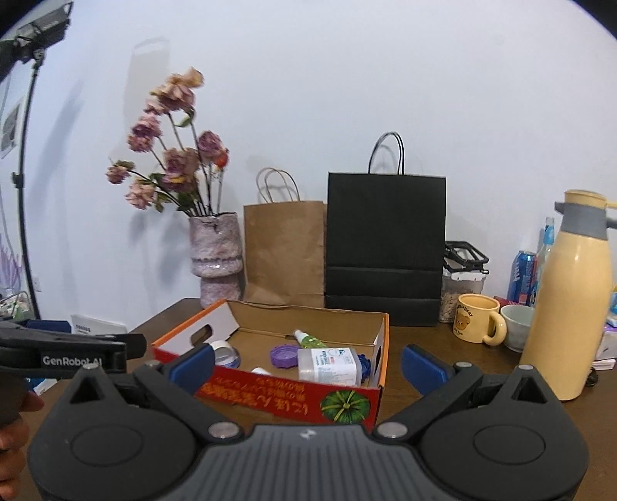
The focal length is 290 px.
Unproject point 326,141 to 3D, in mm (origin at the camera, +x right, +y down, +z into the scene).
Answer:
(40, -337, 646)

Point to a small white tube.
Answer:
(262, 372)

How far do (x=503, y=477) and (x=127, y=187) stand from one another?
3.421 ft

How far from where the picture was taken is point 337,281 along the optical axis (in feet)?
2.024

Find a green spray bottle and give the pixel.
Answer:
[309, 339]

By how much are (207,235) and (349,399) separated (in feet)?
1.618

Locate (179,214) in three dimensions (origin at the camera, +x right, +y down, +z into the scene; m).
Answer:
(-0.385, -0.188, 0.771)

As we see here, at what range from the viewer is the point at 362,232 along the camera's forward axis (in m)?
0.585

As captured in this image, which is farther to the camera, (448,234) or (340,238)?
(448,234)

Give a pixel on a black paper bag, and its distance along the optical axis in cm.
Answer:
(386,247), 58.1 cm

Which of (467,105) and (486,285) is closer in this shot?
(467,105)

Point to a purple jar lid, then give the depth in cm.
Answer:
(284,355), 46.1 cm

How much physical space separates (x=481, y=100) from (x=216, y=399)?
0.866 meters

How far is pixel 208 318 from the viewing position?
1.686ft

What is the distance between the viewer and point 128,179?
77.0 centimetres

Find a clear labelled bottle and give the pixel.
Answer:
(328,366)

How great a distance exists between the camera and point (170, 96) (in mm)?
374

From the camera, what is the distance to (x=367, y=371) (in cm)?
40.9

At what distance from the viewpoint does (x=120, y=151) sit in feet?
2.453

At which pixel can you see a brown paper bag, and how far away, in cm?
[285, 251], 66.8 cm

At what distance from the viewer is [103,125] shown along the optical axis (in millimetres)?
732

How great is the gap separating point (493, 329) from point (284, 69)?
2.617ft

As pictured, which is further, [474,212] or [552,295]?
[474,212]
